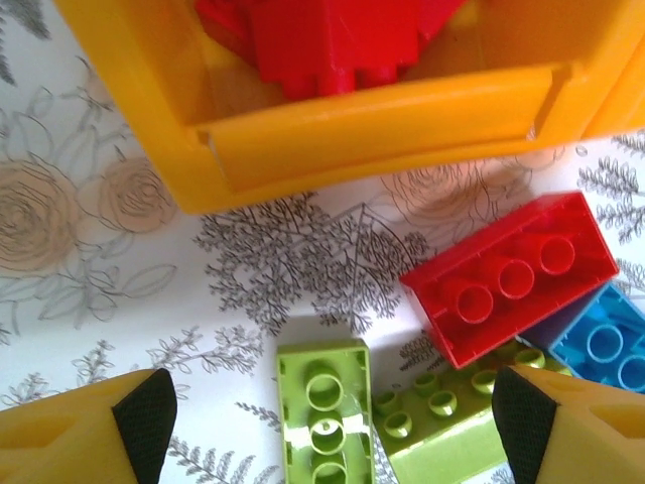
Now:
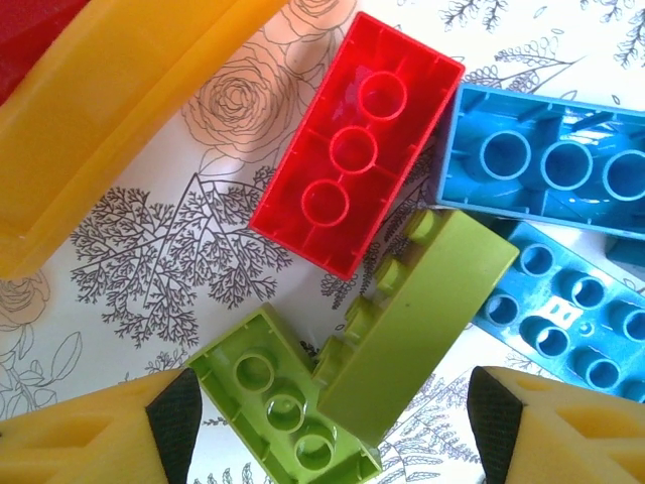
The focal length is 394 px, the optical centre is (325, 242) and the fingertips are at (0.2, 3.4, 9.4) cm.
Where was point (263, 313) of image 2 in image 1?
[366, 351]
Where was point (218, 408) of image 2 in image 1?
[278, 406]
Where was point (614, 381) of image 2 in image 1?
out of view
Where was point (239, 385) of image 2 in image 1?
[307, 396]
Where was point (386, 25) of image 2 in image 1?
[590, 212]
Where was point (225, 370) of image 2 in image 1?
[296, 375]
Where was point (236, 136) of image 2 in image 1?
[412, 197]
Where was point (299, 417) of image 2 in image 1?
[336, 445]
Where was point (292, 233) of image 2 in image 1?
[438, 310]
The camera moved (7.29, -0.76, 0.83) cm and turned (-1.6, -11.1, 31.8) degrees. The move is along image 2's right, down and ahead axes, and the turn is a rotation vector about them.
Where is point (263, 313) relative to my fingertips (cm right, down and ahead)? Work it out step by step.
Match in image 1: (366, 351)
Lens distortion: small
Corrected for the turn = (366, 351) rotated by (1.6, 11.1, -31.8) degrees = (493, 284)
Parallax in x = 493 - 263 = 230 px
Pixels from centre = 493 - 325 = 168 px
Depth = (focal length * move right - pixels from centre * move ahead) / parallax = (394 * 7.29 - 168 * 0.83) / 230 = (2872.26 - 139.44) / 230 = 2732.82 / 230 = 11.9 cm
Right of the camera = (x - centre x) * depth / focal length = (263 - 325) * 11.9 / 394 = -1.9 cm
Down from the camera = (y - centre y) * depth / focal length = (313 - 242) * 11.9 / 394 = 2.1 cm
From the fingertips = (right, down, depth) - fingertips = (-1.9, 2.1, 11.9) - (0.2, 3.4, 9.4) = (-2.1, -1.3, 2.5) cm
Between the fingers? no
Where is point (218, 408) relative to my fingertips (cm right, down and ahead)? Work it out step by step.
Match in image 1: (278, 406)
Lens distortion: small
Corrected for the turn = (278, 406) rotated by (1.6, 11.1, -31.8) degrees = (442, 376)
Parallax in x = 442 - 218 = 224 px
Pixels from centre = 442 - 325 = 117 px
Depth = (focal length * move right - pixels from centre * move ahead) / parallax = (394 * 7.29 - 117 * 0.83) / 224 = (2872.26 - 97.11) / 224 = 2775.15 / 224 = 12.4 cm
Right of the camera = (x - centre x) * depth / focal length = (218 - 325) * 12.4 / 394 = -3.4 cm
Down from the camera = (y - centre y) * depth / focal length = (408 - 242) * 12.4 / 394 = 5.2 cm
From the fingertips = (right, down, depth) - fingertips = (-3.4, 5.2, 12.4) - (0.2, 3.4, 9.4) = (-3.6, 1.8, 3.0) cm
Between the fingers? no
